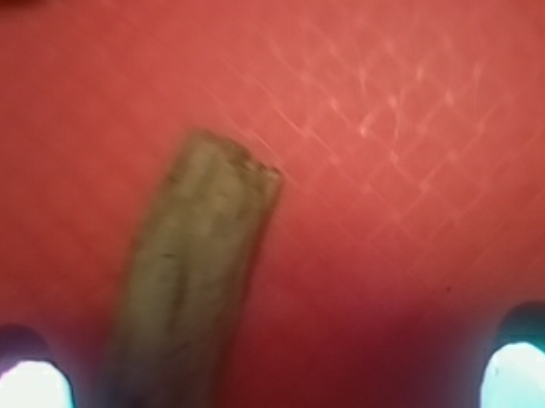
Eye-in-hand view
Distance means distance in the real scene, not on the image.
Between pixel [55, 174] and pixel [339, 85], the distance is 6.3 centimetres.
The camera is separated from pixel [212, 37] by 11.3 centimetres.
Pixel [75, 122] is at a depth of 11.5 centimetres.
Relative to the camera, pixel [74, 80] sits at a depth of 11.4 centimetres.
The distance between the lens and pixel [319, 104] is 11.2 centimetres.
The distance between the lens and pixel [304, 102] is 11.2 centimetres.
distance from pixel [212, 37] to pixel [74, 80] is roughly 3.1 centimetres
